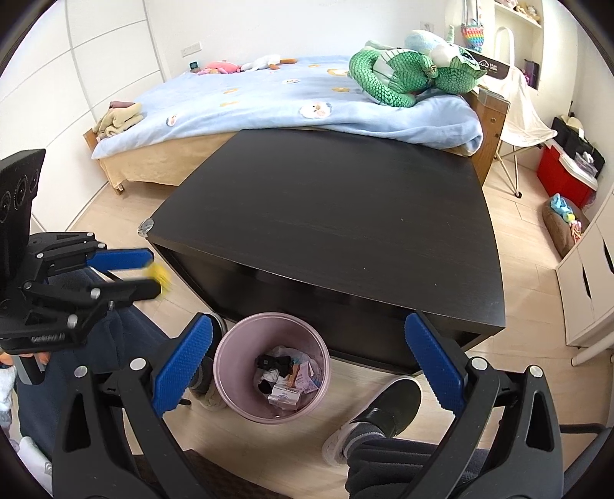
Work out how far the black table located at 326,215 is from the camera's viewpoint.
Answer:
13.0 inches
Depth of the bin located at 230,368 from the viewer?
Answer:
16.3 inches
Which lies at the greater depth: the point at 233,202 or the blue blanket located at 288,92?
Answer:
the blue blanket located at 288,92
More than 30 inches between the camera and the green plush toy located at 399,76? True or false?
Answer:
false
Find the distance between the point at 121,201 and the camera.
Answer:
46.5 inches
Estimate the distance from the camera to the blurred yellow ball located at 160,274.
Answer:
6.5 inches
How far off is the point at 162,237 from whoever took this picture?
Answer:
13.4 inches
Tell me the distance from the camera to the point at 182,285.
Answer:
29.5 inches
